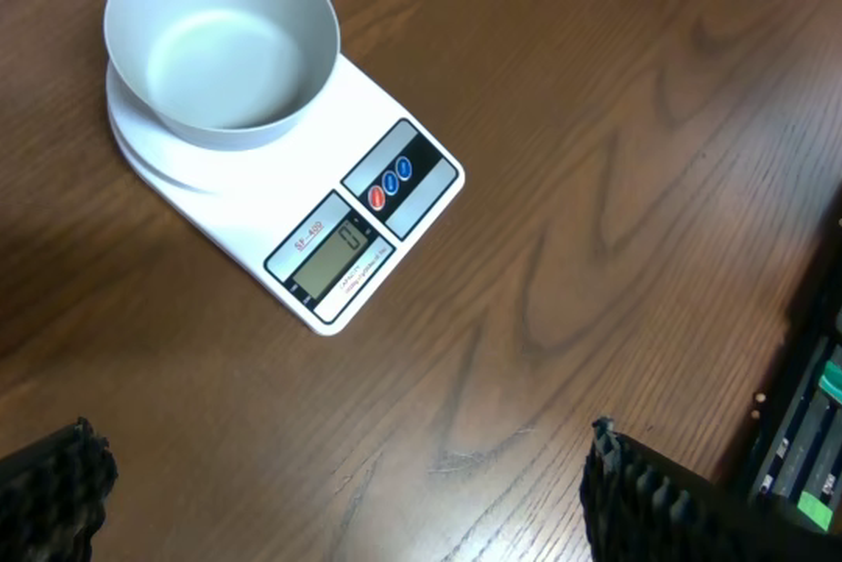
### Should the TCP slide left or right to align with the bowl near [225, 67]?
left

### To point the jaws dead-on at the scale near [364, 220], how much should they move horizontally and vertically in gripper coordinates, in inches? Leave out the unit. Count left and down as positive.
(-0.3, 1.4)

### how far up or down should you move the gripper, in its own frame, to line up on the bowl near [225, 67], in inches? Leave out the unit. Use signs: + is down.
-2.1

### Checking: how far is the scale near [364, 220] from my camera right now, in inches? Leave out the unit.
12.7

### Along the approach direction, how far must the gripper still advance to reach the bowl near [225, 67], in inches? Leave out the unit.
10.2

